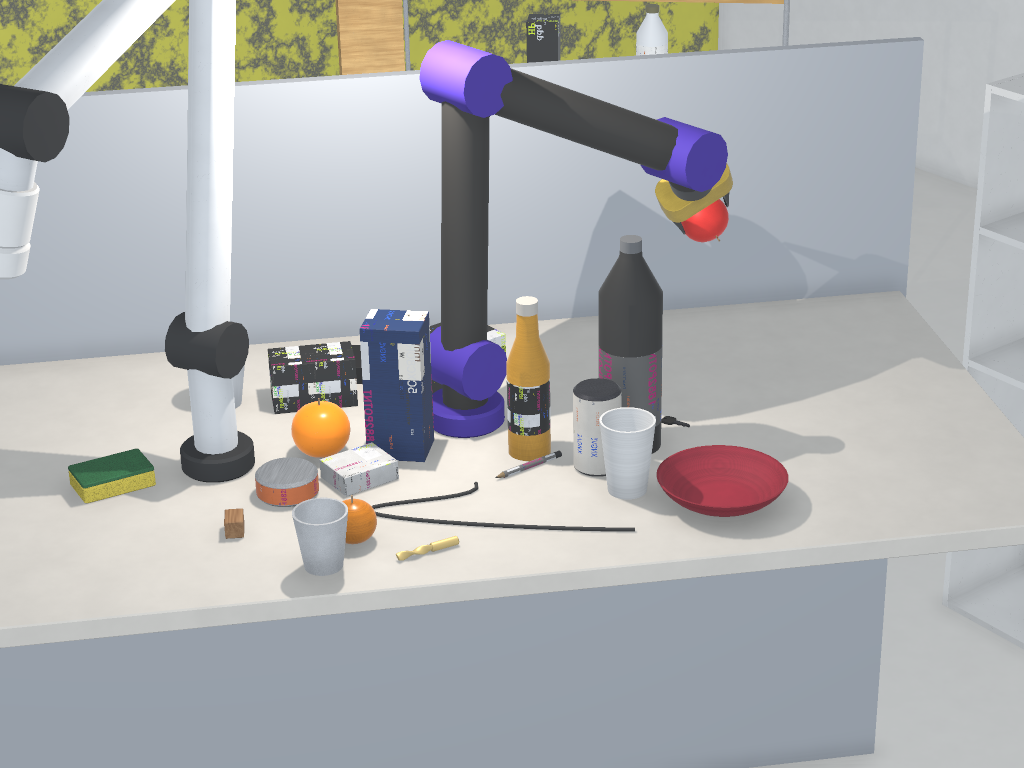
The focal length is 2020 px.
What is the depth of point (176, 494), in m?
2.753
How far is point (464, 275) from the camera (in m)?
2.802
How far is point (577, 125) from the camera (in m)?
2.760
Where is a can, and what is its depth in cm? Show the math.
Pixel: (286, 481)
Opposite edges: (255, 482), (318, 482)
Apparent size = 318 - 255 = 63 px
Real size: about 8.4 cm
Distance = focal length * real size / apparent size = 2020 * 8.4 / 63 = 269.3 cm
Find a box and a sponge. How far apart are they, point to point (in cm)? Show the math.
Box: at (359, 469), depth: about 274.5 cm
Sponge: at (111, 475), depth: about 274.2 cm
Difference in the image plane: about 33.6 cm
Depth difference = 274.5 - 274.2 = 0.3 cm
Distance = sqrt(difference in the image plane^2 + depth difference^2) = sqrt(33.6^2 + 0.3^2) = 33.6 cm
